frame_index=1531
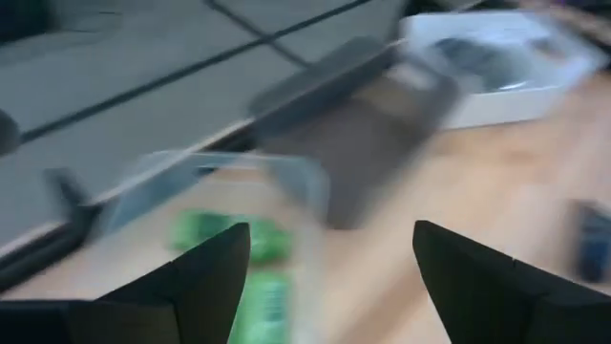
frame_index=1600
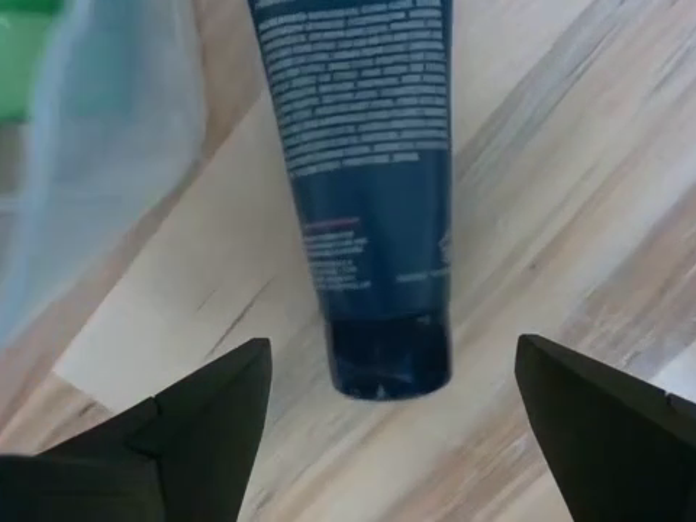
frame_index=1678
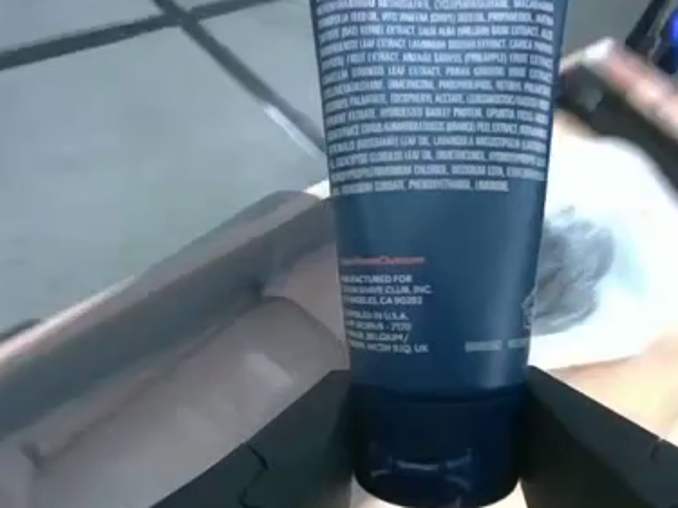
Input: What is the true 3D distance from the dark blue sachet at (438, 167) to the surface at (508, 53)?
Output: ~1.9 centimeters.
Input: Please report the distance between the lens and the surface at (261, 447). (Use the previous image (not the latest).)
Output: ~14.4 centimeters.
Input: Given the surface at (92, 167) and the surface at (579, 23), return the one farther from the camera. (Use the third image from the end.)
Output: The surface at (92, 167).
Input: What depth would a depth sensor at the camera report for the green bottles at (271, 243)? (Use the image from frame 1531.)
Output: ~27.1 centimeters.
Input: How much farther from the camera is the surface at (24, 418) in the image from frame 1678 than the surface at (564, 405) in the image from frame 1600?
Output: 19.1 centimeters.
